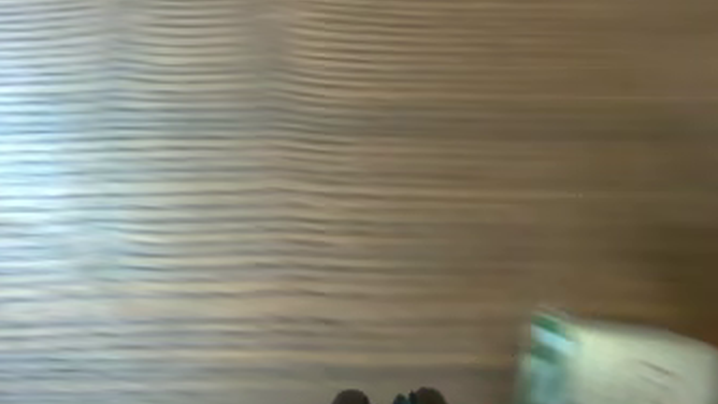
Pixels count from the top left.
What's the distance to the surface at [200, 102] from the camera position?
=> 16.5 centimeters
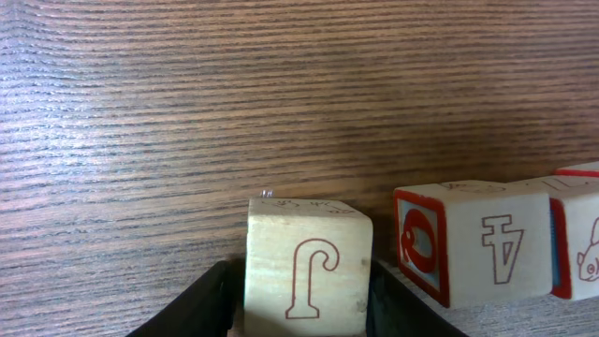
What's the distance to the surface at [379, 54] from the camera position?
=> 10.3 centimeters
